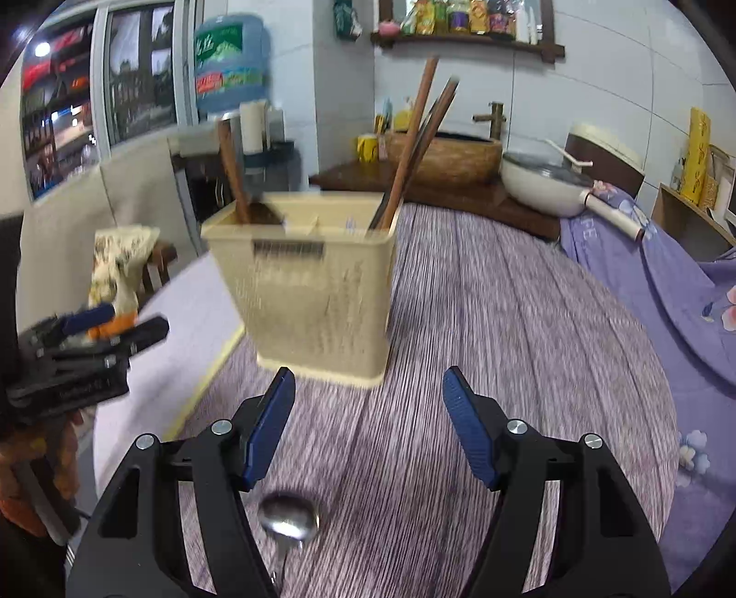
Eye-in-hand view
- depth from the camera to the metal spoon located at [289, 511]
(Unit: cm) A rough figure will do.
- 15 cm
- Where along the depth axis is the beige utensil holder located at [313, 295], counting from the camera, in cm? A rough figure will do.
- 20 cm
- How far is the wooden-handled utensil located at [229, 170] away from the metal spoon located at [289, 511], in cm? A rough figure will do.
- 27 cm
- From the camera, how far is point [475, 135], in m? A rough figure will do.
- 0.93 m
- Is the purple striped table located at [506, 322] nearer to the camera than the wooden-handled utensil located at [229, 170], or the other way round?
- the wooden-handled utensil
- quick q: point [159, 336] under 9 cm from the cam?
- no
